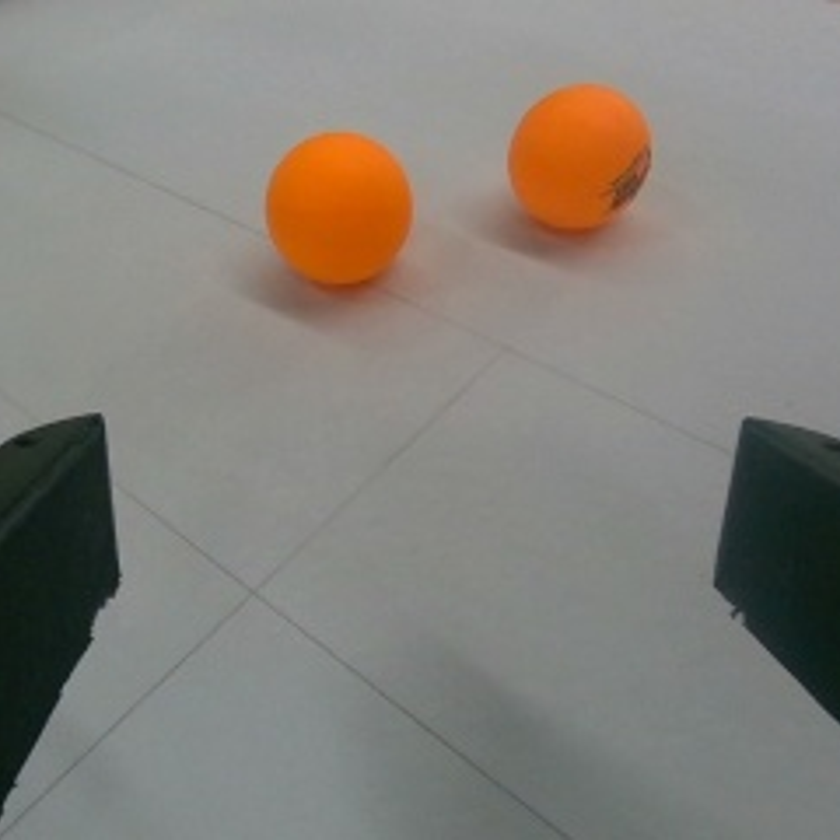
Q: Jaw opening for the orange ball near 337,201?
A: 1.5 inches
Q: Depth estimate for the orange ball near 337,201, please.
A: 7.5 inches
